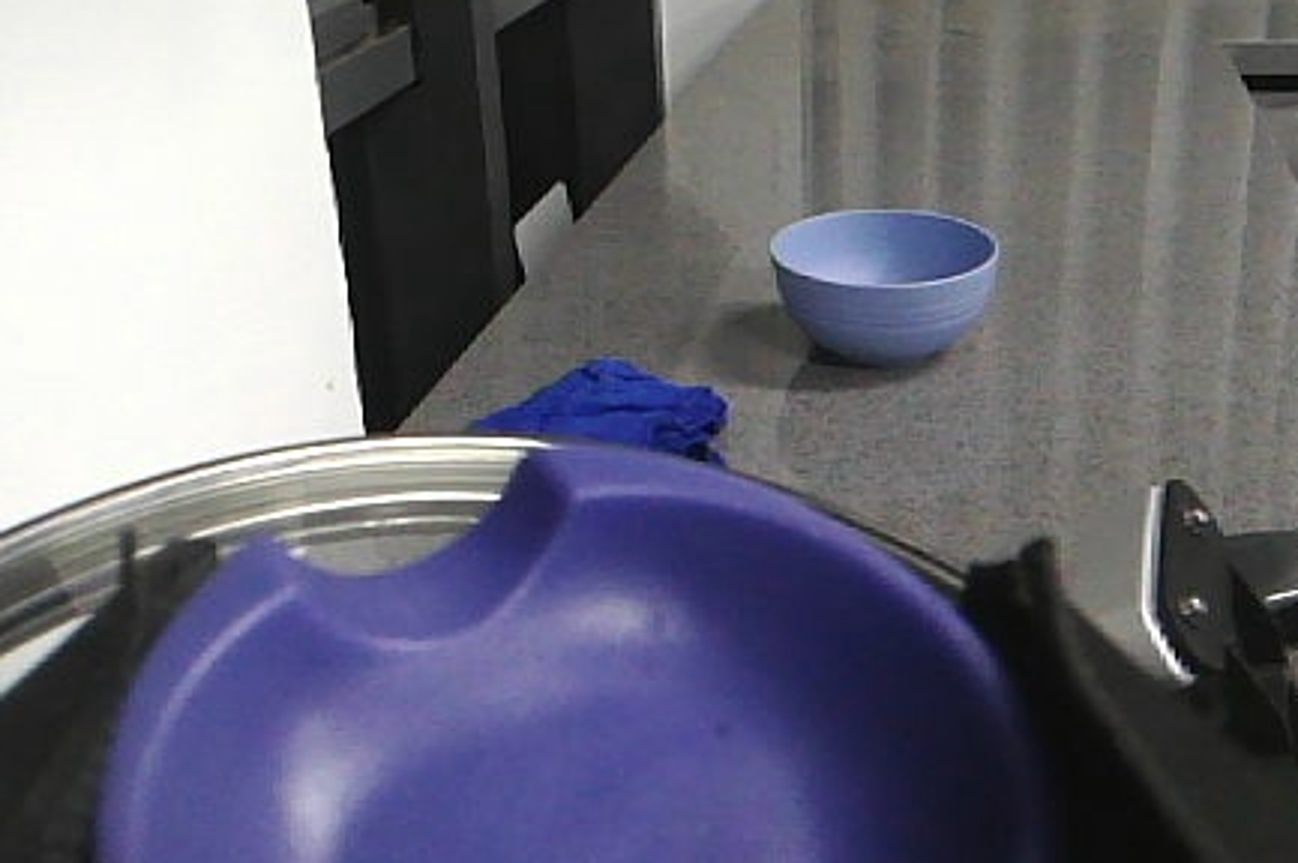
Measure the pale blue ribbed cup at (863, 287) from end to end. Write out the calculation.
Actual size ≈ 13.5 cm
Edges: (777, 287), (993, 287)
Size in pixels = 993 − 777 = 216 px
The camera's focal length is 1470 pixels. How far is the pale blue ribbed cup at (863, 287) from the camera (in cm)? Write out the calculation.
Distance = focal length × actual size / size in pixels = 1470 × 13.5 / 216 = 91.9 cm
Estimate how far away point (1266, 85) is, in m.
1.837
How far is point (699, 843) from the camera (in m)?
0.094
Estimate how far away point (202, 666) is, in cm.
9.0
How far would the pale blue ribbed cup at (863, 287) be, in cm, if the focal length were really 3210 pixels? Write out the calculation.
Distance = focal length × actual size / size in pixels = 3210 × 13.5 / 216 = 200.6 cm
